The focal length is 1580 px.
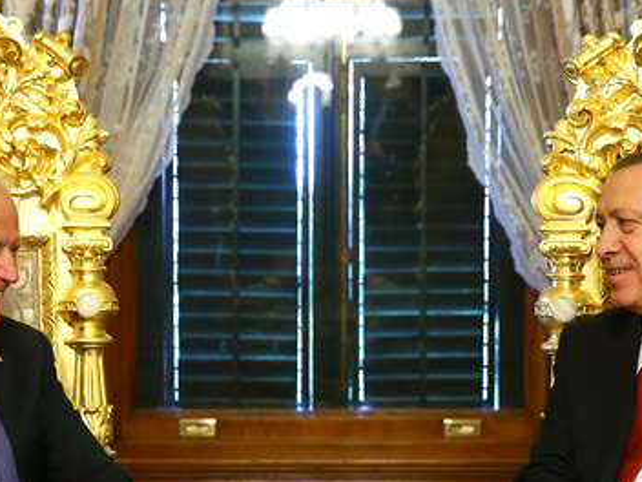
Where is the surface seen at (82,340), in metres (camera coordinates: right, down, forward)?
(-0.47, 0.20, 3.13)

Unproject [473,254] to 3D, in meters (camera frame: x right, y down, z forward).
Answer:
(0.48, 0.04, 4.93)

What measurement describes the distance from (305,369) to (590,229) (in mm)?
1982

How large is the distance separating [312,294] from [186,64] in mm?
825

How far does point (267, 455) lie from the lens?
4.80 m

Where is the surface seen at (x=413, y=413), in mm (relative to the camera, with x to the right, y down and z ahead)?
(286, 535, 4874)

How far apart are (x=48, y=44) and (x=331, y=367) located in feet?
6.63

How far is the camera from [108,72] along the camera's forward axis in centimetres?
461

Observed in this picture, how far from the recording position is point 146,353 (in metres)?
4.96

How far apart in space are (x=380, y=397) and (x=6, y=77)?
2.13 m

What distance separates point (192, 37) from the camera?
4.66 m

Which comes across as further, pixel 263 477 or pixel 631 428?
pixel 263 477

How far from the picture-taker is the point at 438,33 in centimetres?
469

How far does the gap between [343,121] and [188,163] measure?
0.50 meters

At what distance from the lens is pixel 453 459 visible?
15.6 ft

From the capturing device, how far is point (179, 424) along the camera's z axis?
4870 mm

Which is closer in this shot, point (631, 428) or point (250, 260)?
point (631, 428)

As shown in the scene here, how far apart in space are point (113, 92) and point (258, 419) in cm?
109

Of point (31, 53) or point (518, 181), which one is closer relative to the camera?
point (31, 53)

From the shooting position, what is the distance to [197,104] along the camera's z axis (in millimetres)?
4907

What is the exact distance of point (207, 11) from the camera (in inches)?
183
